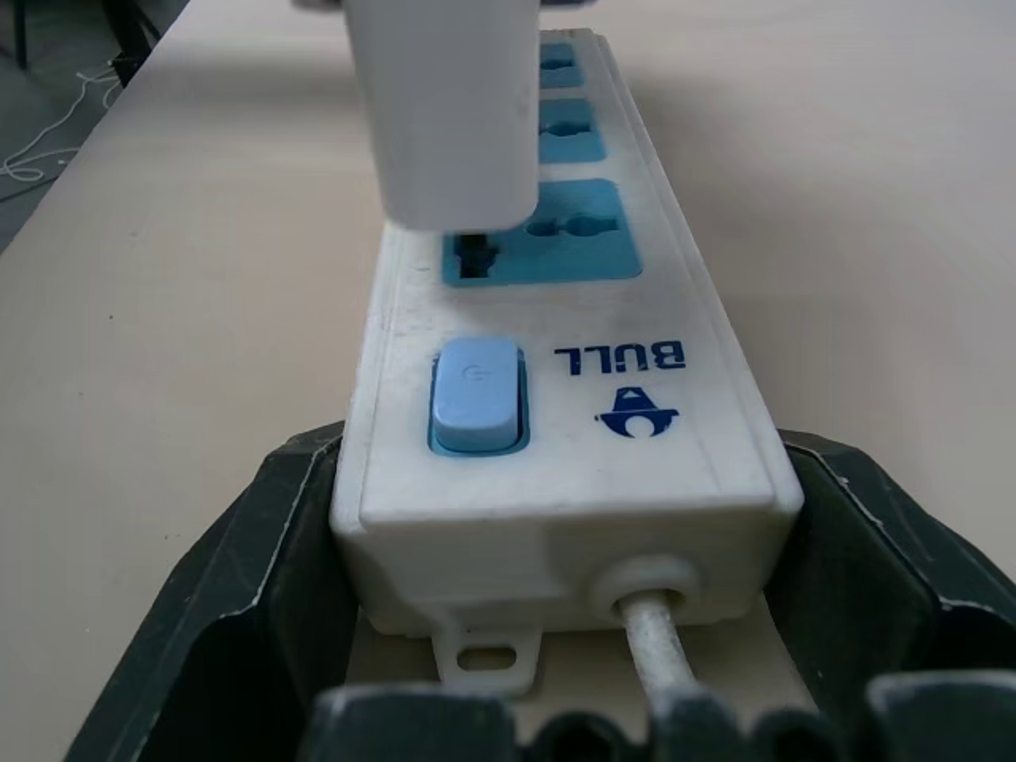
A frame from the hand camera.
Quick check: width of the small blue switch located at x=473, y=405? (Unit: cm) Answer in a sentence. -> The span of the small blue switch located at x=473, y=405 from edge to edge is 1.1 centimeters.
